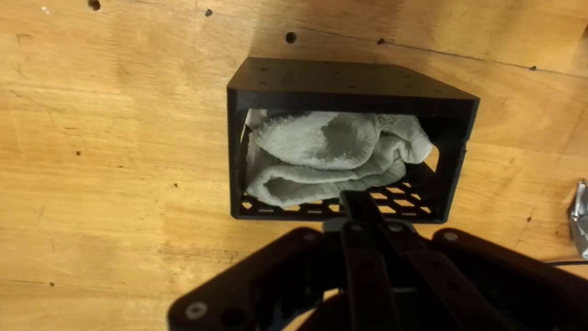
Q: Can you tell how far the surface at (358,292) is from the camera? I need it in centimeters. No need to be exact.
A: 9 cm
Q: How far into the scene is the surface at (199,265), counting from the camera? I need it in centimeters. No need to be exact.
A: 38 cm
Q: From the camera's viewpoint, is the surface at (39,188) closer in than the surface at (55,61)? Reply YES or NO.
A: NO
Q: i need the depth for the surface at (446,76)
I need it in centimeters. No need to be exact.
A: 31 cm
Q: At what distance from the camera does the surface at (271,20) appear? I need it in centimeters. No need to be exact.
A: 28 cm
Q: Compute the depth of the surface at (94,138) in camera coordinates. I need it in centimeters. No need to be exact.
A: 32 cm
